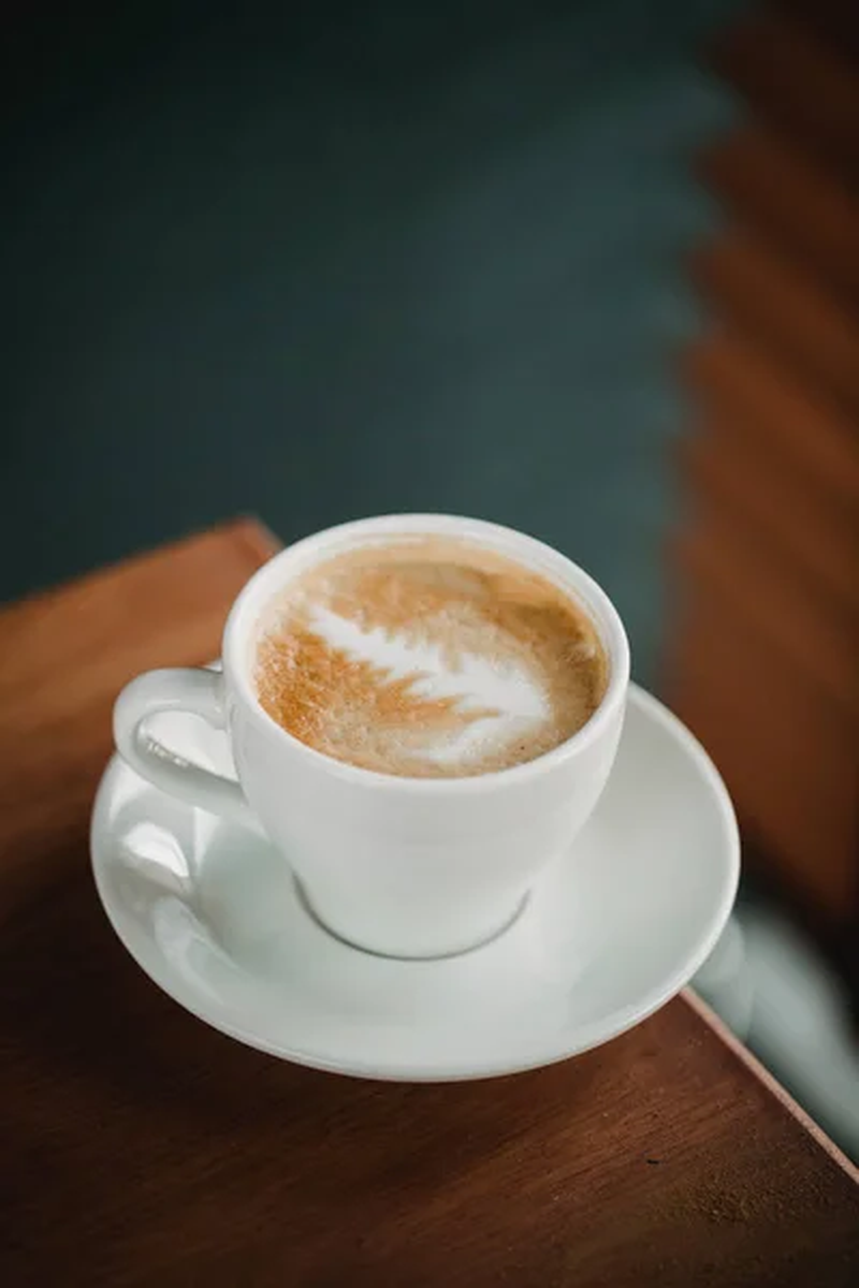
Depth estimate for the white saucer at (447, 1003), please. Measure in mm.
Looks like 530 millimeters.

Give the depth of the rim of cup at (428, 527) relative to the camera. Measure in mm.
Roughly 580 millimeters.

Please tell me the depth of the saucer rim at (471, 1070) as seen from the camera. Measure in mm.
About 506 millimeters.

Tell me the distance from the viewpoint to the coffee cup handle at (162, 756). Measure in mm.
545 millimeters.

What's the distance between the white ceramic cup at (368, 816) and the white saucer at (447, 1003)? Measure in mm.
Estimated: 51 millimeters.

More than 200 millimeters between the camera and the white ceramic cup at (368, 816)? Answer yes or no.
yes

Give me the range from the camera to the point at (417, 1065). Measure in mm.
506 millimeters, roughly.

Tell me if the point at (207, 1078) is nearer to the camera than 300 millimeters. Answer yes or no.
no

